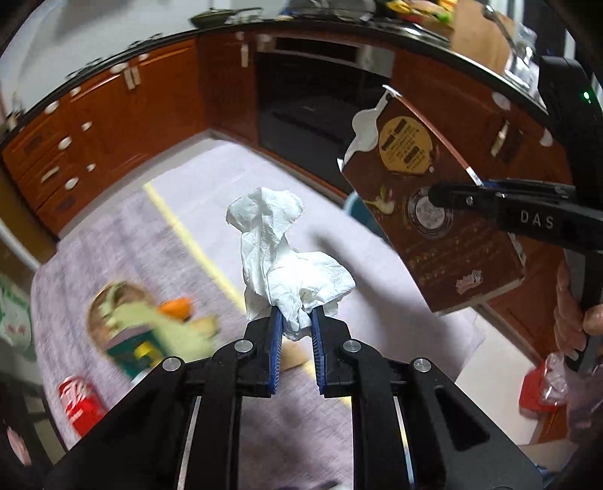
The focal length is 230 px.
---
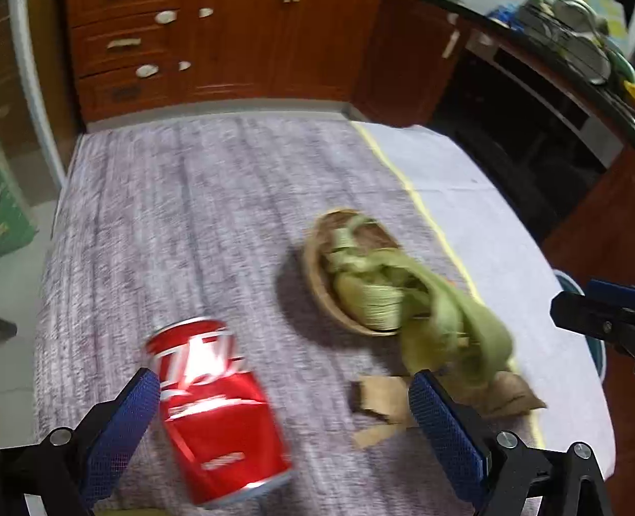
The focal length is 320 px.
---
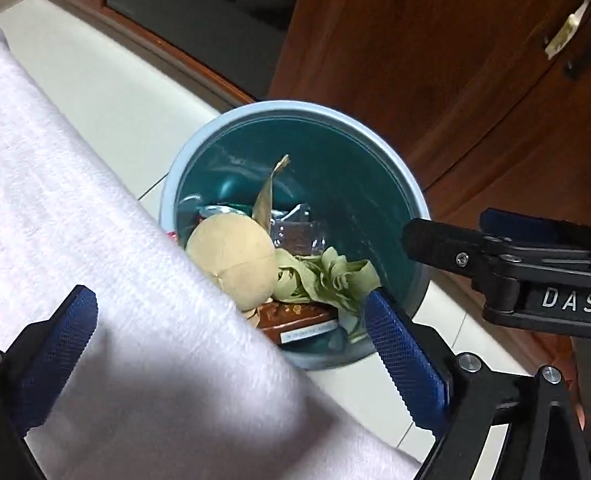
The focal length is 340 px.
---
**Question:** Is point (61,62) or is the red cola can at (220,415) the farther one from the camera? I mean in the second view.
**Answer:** point (61,62)

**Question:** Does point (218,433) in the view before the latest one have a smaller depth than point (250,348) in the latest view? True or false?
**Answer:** true

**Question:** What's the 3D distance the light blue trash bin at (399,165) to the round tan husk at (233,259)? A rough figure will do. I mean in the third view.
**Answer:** 18 cm

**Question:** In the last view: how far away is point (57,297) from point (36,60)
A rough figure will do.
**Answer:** 103 cm

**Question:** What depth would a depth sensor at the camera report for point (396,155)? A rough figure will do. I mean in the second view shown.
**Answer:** 41 cm

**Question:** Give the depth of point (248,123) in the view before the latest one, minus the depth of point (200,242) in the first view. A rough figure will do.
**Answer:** 6 cm

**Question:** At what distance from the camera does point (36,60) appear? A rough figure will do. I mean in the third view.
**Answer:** 70 cm

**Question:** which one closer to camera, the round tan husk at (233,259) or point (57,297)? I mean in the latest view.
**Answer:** point (57,297)

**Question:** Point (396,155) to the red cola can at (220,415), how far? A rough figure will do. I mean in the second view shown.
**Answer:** 39 cm

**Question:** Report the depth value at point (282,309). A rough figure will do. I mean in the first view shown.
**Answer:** 10 cm

